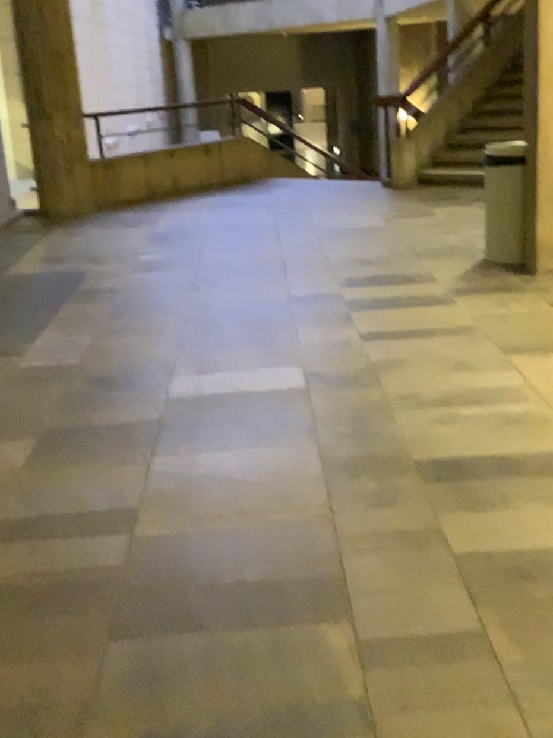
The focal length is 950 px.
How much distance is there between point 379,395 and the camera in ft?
12.7

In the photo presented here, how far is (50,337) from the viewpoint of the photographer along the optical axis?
5008mm

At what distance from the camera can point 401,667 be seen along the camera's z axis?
7.12 feet

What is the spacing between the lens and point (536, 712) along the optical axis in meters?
2.00

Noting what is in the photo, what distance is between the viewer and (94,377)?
14.2ft

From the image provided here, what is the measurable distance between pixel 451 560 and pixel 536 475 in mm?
624

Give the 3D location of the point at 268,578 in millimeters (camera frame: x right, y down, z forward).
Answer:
(-21, 557, 2576)

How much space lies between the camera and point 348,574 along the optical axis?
2.57 metres

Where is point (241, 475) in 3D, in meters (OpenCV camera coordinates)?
(-0.12, 0.36, 3.21)

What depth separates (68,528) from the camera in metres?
2.92

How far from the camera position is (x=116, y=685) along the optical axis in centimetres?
218

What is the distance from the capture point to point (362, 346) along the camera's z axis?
449 cm

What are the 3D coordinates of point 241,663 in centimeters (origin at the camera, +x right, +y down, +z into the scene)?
(-8, 67, 224)
